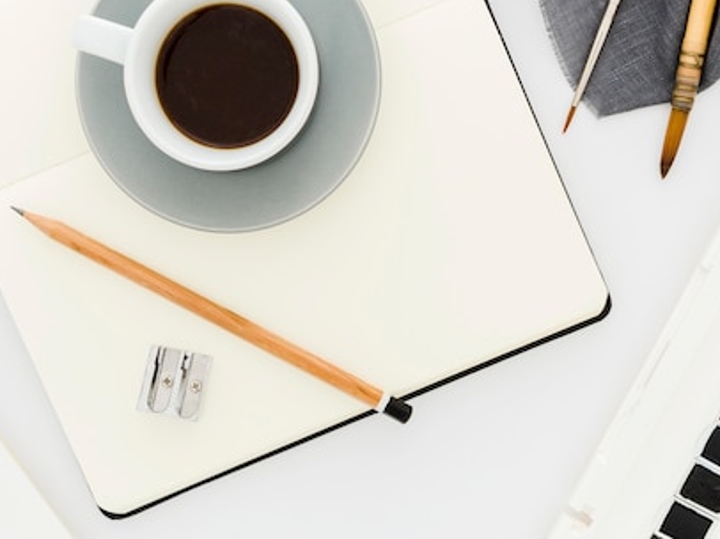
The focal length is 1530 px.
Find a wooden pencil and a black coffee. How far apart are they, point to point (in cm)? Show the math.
Wooden pencil: pixel (217, 314), depth ≈ 60.9 cm
Black coffee: pixel (227, 75), depth ≈ 59.0 cm
Gap across the image ≈ 9.4 cm
Depth gap = 60.9 - 59.0 = 1.9 cm
Distance = sqrt(gap across the image^2 + depth gap^2) = sqrt(9.4^2 + 1.9^2) = 9.6 cm
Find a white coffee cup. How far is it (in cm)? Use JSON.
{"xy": [234, 41], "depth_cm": 58.3}
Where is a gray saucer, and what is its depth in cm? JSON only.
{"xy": [321, 128], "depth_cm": 58.5}
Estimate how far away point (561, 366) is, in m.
0.636
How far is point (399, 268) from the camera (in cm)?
61.9
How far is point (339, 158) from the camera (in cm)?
58.4
